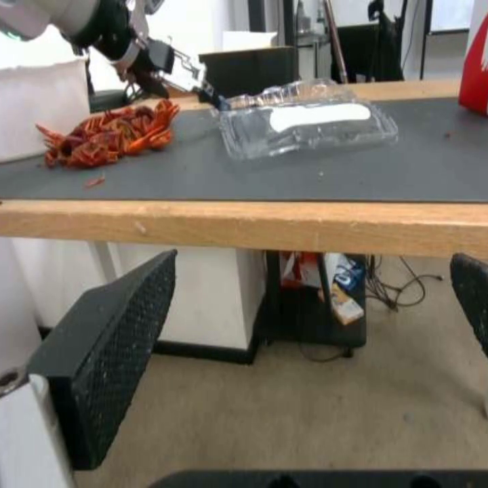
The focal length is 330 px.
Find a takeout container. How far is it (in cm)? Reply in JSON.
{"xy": [5, 102], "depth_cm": 42.2}
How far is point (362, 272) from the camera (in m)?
1.465
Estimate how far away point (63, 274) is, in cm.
131.6
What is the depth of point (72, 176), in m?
0.382
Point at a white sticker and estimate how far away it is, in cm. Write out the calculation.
Pixel: (285, 117)
Edge pixels: (269, 120), (370, 114)
Size in pixels = √((370 − 269)² + (120 − 114)²) = 101 px
Actual size ≈ 11.4 cm
Distance = focal length × actual size ÷ size in pixels = 330 × 11.4 ÷ 101 = 37.2 cm
